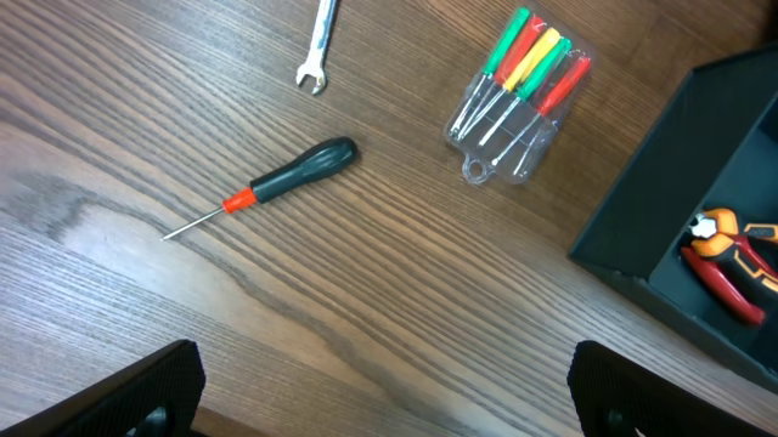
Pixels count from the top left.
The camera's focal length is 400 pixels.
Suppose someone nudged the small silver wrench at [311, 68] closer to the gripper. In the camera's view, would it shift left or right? right
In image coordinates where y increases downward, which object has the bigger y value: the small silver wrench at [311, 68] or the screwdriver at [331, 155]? the screwdriver
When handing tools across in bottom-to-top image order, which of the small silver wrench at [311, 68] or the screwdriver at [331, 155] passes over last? the small silver wrench
